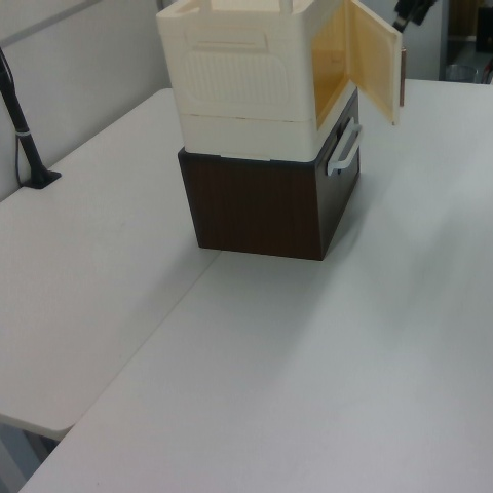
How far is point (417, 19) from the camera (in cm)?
114.6
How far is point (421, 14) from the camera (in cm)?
113.9
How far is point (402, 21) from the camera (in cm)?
106.5
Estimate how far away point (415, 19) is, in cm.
114.8
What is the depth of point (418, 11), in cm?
113.9
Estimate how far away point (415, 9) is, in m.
1.05
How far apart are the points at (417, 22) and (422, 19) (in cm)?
1.2
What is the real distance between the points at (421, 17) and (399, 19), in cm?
10.2
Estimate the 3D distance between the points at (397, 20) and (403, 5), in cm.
2.4
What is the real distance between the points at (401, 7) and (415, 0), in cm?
2.8
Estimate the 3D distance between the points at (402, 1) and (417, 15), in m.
0.13
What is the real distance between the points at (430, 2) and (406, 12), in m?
0.11
